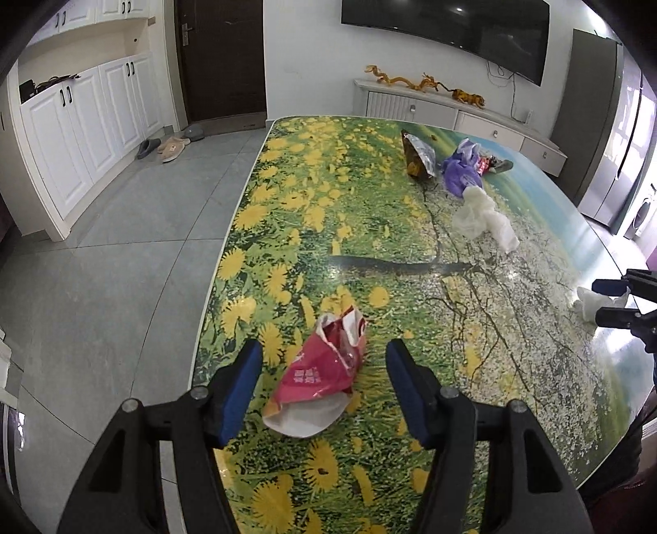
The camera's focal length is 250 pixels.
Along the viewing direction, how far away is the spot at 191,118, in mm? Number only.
1940

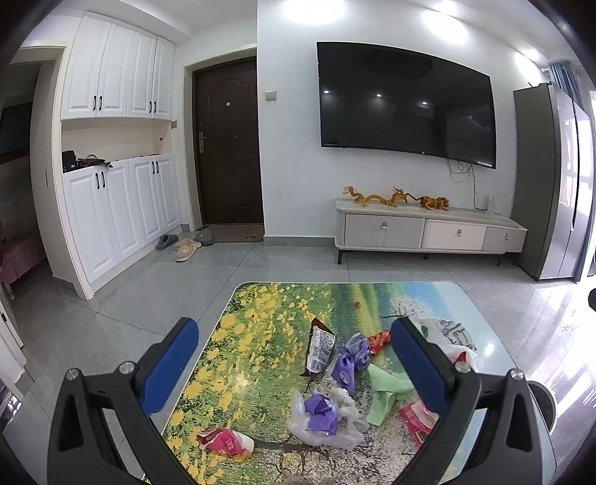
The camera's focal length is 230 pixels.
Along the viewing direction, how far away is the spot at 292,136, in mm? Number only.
1620

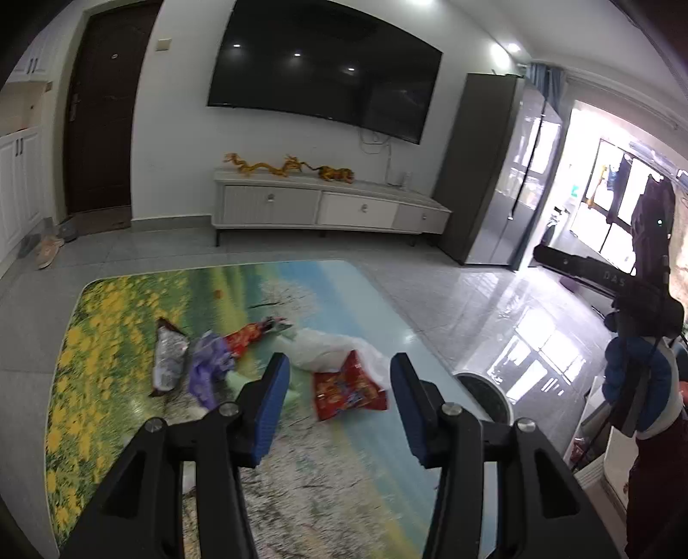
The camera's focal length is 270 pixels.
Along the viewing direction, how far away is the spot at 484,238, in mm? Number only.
1985

